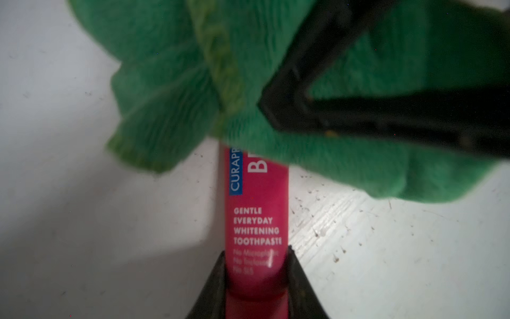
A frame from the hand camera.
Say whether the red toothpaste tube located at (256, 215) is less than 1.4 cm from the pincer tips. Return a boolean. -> false
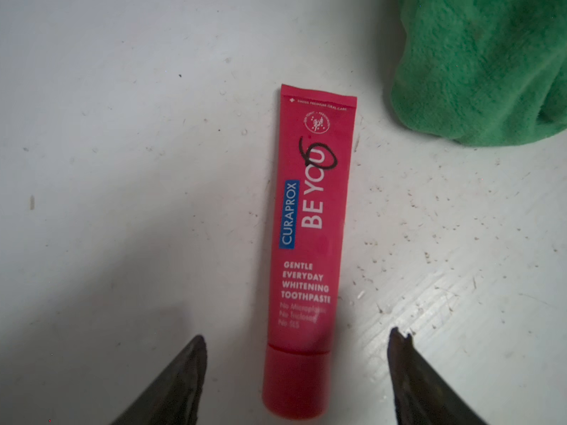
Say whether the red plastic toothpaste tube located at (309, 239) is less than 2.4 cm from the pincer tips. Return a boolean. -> false
